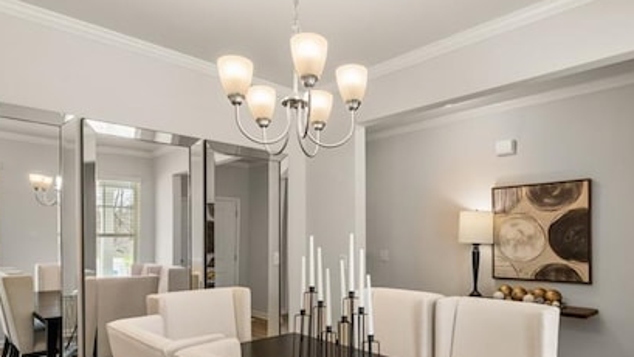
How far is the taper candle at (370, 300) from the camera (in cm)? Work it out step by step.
Edge pixels: (369, 274), (370, 335)
True size ≈ 20.8 cm
Size in the image = sqrt((370 - 369)^2 + (335 - 274)^2) = 61 px
Focal length ≈ 450 px
Distance = focal length * true size / size in the image = 450 * 20.8 / 61 = 153.4 cm
